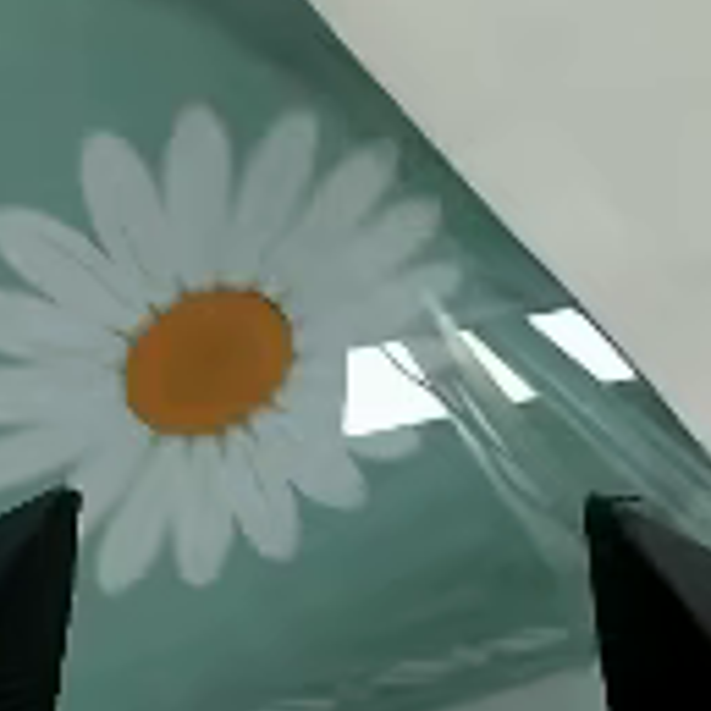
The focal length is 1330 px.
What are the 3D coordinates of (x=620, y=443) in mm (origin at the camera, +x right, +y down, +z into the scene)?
(69, 23, 345)

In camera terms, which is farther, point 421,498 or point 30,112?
point 421,498

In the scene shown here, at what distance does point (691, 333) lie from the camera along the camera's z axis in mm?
337

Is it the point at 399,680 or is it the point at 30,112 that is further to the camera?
the point at 399,680

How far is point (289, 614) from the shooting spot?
0.325m

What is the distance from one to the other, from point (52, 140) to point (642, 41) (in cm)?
13.0

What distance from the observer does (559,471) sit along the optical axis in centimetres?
34.0

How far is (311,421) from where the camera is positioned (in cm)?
30.0

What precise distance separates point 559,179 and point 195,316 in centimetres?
8.8

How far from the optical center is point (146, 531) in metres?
0.295

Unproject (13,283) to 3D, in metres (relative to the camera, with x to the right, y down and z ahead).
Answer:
(-0.066, -0.014, 0.256)

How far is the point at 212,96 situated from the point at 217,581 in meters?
0.117

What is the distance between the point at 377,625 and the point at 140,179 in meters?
0.141

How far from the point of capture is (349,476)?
1.025 feet

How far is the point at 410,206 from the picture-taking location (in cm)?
28.5

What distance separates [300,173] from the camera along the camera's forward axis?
270mm

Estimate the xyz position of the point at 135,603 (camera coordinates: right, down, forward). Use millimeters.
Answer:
(-50, 57, 304)

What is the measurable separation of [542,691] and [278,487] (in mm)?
123

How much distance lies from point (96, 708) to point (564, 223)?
15.8cm

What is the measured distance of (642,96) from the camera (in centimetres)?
29.7

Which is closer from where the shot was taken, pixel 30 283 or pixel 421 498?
pixel 30 283
